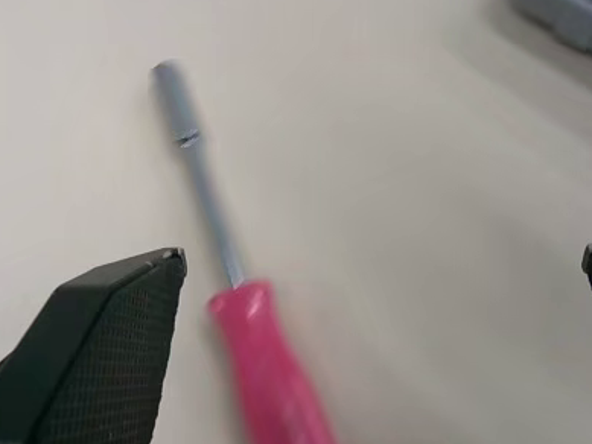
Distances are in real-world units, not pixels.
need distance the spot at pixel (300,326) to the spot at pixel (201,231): 4.3 cm
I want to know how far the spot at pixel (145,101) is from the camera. 20.9 cm
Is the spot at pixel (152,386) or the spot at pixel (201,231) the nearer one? the spot at pixel (152,386)
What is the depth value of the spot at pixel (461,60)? 20.7 cm
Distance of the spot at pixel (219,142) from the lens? 19.9 cm
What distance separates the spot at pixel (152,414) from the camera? 8.9 cm
